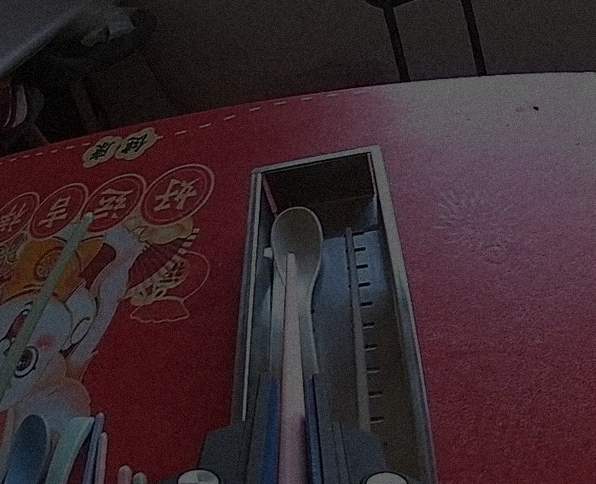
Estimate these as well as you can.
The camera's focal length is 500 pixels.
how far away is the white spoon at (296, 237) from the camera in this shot About 35.3 cm from the camera.
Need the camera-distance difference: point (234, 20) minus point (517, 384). Point (234, 20) is farther by 91.1 cm.
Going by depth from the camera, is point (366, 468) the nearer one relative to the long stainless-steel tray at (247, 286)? yes
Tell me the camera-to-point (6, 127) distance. I'd say 82.5 cm.
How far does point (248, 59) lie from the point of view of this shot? The depth is 123.9 cm.
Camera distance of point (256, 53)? Depth: 122.6 cm.
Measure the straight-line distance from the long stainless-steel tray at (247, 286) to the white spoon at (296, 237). Around 7.0 cm, point to point.
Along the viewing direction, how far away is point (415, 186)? 38.7 cm or so.
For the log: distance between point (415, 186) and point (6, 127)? Approximately 80.1 cm.
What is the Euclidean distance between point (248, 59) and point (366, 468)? Around 127.0 cm, point to point.
